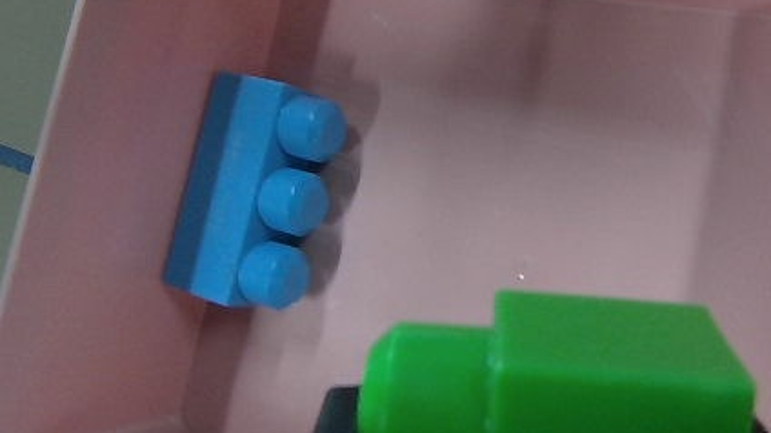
The span of the blue block at (253,197) from edge to edge is 6.2 cm.
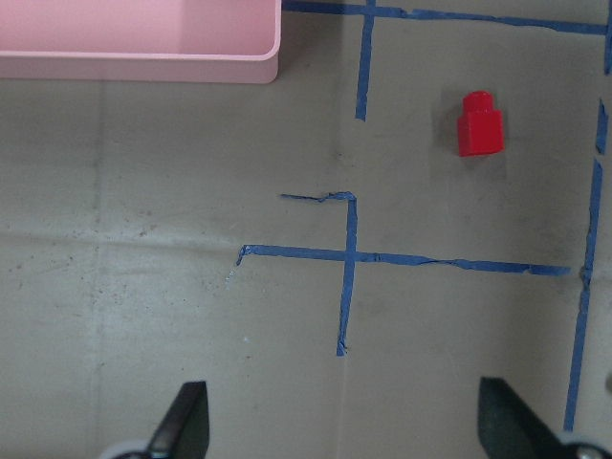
The span of the red block at (481,123) from edge to edge is 4.0 cm.
